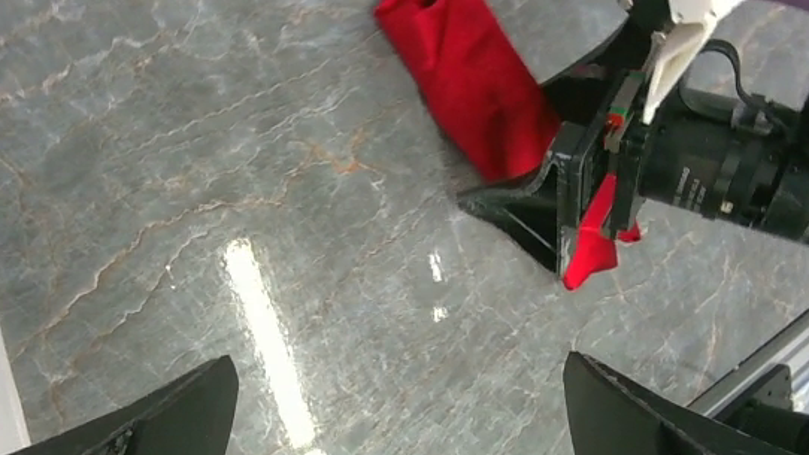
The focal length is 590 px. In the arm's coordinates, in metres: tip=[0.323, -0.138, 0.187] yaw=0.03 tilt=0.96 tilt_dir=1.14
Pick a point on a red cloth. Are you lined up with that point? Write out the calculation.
Red cloth: pixel (484, 99)
Spot straight below the gripper: (216, 315)
Gap right in the image ≈ 0.155 m
Gap up in the image ≈ 0.125 m
Image right, in the arm's axes = (cos(yaw), sin(yaw)) = (cos(0.03), sin(0.03)) = (1.000, 0.030)
Image up, in the arm's axes = (-sin(yaw), cos(yaw)) = (-0.030, 1.000)
Move = gap right × image right + gap up × image up = 0.155 × (1.000, 0.030) + 0.125 × (-0.030, 1.000) = (0.151, 0.130) m
New position = tip + move = (0.323, -0.138) + (0.151, 0.130) = (0.474, -0.008) m
Length of the move = √(0.151² + 0.130²) = 0.199 m
Lined up (within 0.02 m)? 0.199 ≥ 0.02, so no
